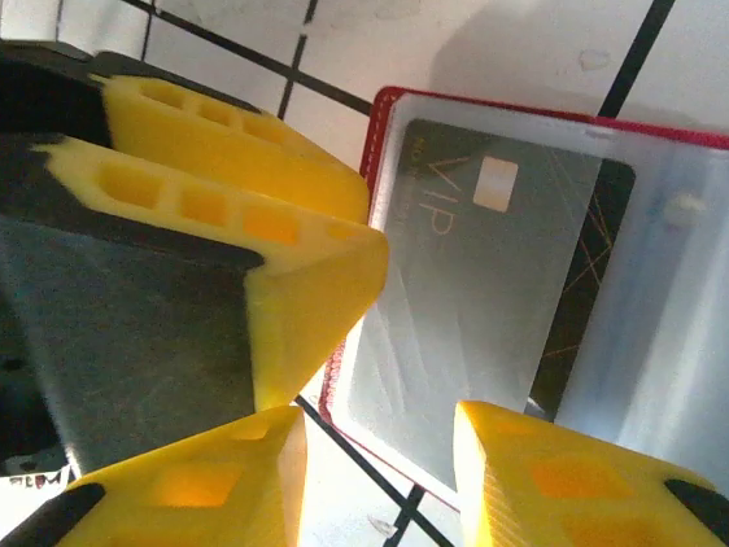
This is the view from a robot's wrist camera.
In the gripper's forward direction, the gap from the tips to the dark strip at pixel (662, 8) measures 4.5 cm.
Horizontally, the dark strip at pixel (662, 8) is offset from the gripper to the right.
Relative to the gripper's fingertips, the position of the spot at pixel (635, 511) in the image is lower.
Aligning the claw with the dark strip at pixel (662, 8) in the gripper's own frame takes 5.7 cm to the right and 6.9 cm up.
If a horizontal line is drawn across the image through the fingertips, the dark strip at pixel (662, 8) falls above it.
